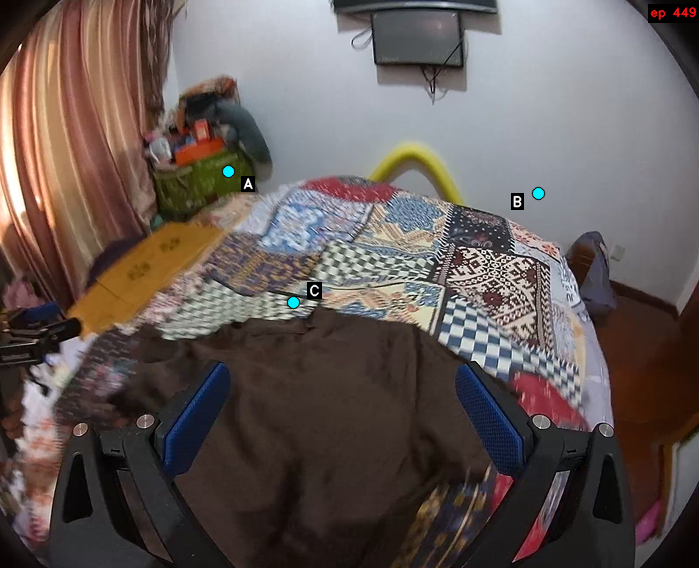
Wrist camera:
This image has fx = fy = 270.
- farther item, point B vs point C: Point B
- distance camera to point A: 54.1in
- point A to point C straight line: 52.7in
